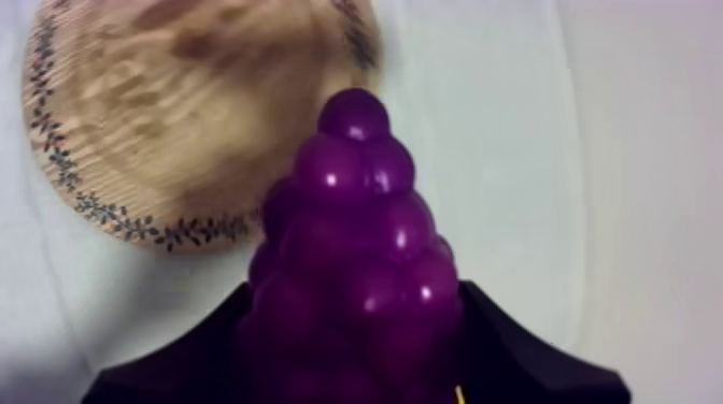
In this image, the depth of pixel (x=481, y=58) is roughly 36.9 centimeters.
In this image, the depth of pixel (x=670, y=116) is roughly 32.7 centimeters.
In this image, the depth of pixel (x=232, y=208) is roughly 30.6 centimeters.
